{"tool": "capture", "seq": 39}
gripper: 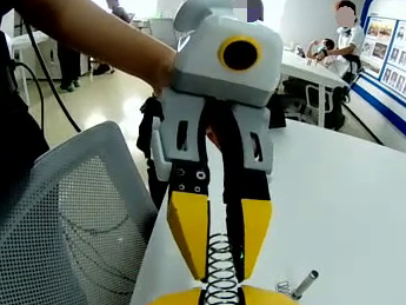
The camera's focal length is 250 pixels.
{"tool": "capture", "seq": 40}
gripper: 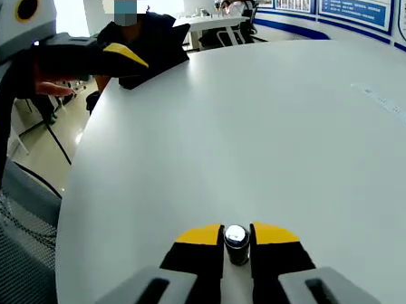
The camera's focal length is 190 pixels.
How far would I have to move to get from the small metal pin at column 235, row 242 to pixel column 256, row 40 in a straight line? 443.5 centimeters.
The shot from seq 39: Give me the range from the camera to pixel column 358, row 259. 33.6 centimeters.
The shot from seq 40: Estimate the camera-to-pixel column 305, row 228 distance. 14.3 centimeters.
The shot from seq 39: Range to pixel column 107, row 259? 29.7 centimeters.
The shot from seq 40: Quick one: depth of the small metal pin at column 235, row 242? 9.5 centimeters.
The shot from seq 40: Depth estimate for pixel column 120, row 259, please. 15.2 centimeters.
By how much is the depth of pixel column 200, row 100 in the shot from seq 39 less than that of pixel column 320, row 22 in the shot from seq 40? 162.8 centimeters.
